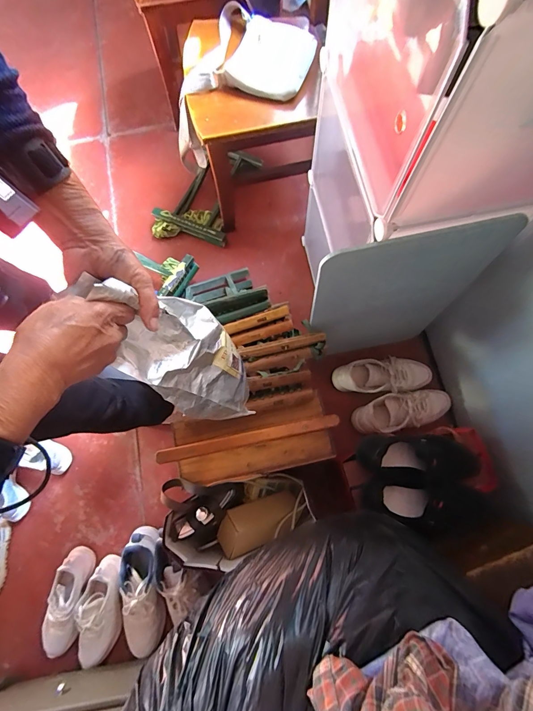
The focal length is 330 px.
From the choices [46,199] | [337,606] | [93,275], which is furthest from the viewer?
[337,606]

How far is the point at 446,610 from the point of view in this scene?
0.409 m

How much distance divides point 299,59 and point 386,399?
91.0 centimetres

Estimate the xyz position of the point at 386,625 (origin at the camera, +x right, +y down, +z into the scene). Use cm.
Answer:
(14.0, 31.6, 38.9)

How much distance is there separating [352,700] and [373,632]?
2.62 inches

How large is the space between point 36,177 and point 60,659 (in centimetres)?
119.1

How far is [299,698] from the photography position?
37.0cm

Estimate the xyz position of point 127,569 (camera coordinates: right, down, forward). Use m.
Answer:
(-0.369, 0.569, 0.880)

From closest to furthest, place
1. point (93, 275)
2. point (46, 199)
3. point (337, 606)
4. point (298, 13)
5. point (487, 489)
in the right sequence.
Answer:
point (46, 199), point (93, 275), point (337, 606), point (487, 489), point (298, 13)

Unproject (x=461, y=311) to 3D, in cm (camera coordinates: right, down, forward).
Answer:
(51.2, -11.7, 87.1)

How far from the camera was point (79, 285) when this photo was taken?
0.355 m

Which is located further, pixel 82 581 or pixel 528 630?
pixel 82 581

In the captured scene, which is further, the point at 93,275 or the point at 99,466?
the point at 99,466

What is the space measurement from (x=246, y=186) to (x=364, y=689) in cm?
137.3

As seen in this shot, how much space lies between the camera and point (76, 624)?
0.857 m

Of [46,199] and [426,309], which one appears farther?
[426,309]

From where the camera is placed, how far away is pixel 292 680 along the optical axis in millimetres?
378

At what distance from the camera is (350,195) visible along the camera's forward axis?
80.2cm

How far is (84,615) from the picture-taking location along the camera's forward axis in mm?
859

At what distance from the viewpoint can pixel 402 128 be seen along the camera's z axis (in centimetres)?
43.0

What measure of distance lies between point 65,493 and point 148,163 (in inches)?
49.32

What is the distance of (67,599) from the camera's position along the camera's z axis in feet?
2.883

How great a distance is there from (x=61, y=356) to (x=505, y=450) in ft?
3.072
